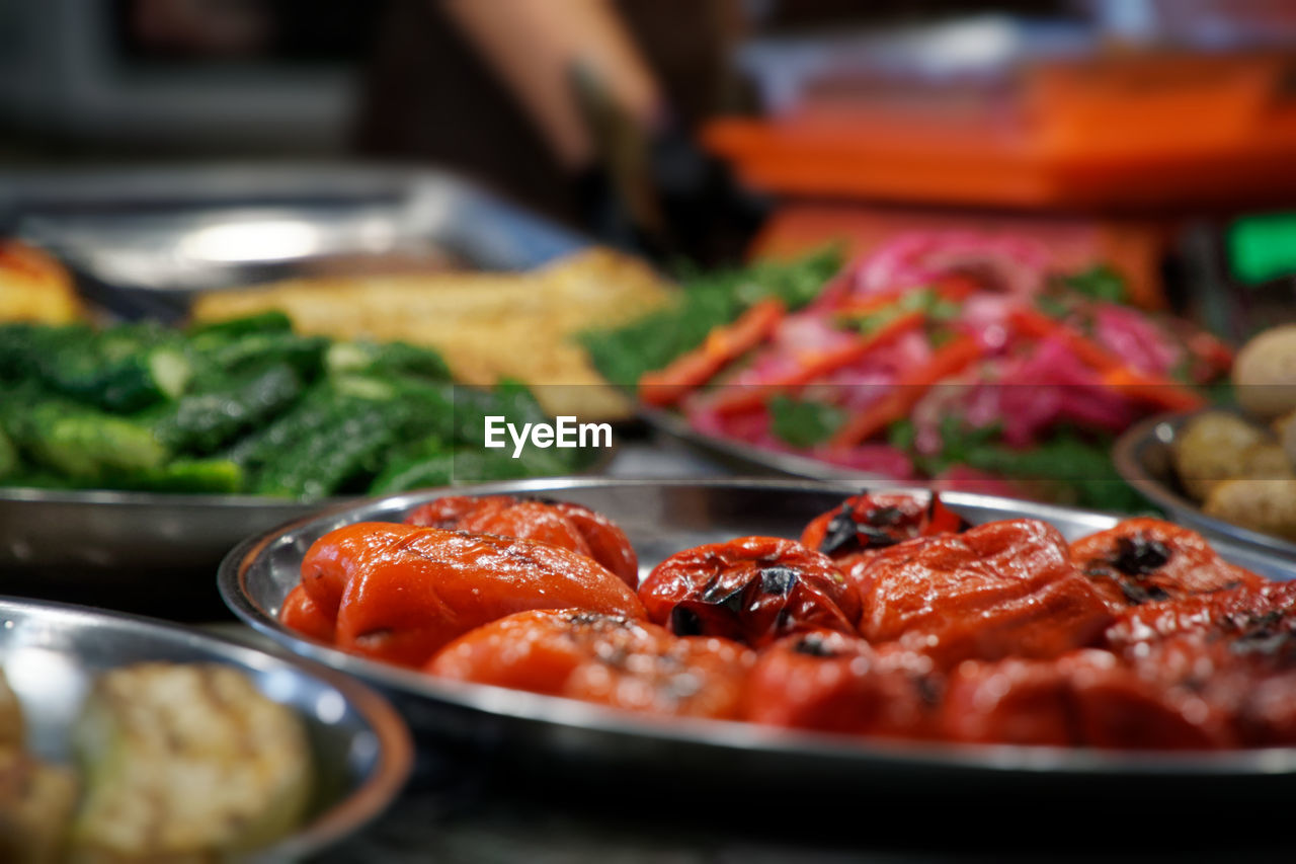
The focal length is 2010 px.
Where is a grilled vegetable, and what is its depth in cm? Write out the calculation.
Position in the image: (186, 765)
Edges: (81, 762), (309, 762)
Size in the image = 309 - 81 = 228 px
True size ~ 6.9 cm
Distance = focal length * true size / size in the image = 2010 * 6.9 / 228 = 60.8 cm
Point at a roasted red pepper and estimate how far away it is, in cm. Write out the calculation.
Position in the image: (444, 585)
Edges: (305, 587), (629, 587)
Size in the image = 629 - 305 = 324 px
True size ~ 11.1 cm
Distance = focal length * true size / size in the image = 2010 * 11.1 / 324 = 68.9 cm
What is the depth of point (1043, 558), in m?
0.704
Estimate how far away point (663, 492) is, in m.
0.814
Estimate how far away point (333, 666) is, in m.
0.635
